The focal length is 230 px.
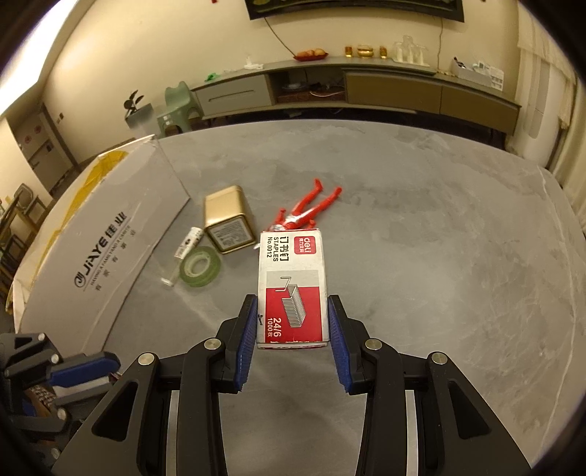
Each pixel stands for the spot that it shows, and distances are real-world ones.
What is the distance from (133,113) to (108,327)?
2397 mm

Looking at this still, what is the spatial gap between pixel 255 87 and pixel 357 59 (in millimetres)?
693

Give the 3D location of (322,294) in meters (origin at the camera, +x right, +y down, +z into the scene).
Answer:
(0.017, 0.028, 0.116)

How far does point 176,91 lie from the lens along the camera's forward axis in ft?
4.96

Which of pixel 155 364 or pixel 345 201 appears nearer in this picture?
pixel 155 364

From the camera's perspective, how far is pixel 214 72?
143.7 centimetres

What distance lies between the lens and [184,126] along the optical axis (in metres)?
1.60

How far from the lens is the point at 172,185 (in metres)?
0.28

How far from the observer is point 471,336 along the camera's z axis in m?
0.14

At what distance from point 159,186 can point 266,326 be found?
0.834ft

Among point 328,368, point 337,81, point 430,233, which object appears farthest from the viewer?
point 337,81

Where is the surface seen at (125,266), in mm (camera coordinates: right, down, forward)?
(-207, 30, 227)

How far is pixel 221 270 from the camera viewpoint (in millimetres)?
234

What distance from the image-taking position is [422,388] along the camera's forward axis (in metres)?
0.06

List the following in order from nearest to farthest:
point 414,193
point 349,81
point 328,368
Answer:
point 328,368 < point 414,193 < point 349,81

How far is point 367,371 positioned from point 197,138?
1.941 feet

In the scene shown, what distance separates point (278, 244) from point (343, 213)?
138 mm

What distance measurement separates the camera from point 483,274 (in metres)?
0.17

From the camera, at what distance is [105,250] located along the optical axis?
19.7 centimetres

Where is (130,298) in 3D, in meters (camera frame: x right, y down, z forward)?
(-0.205, 0.073, 0.232)

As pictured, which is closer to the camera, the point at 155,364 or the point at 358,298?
the point at 155,364

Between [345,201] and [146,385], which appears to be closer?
[146,385]

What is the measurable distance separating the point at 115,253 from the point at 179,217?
0.12 metres
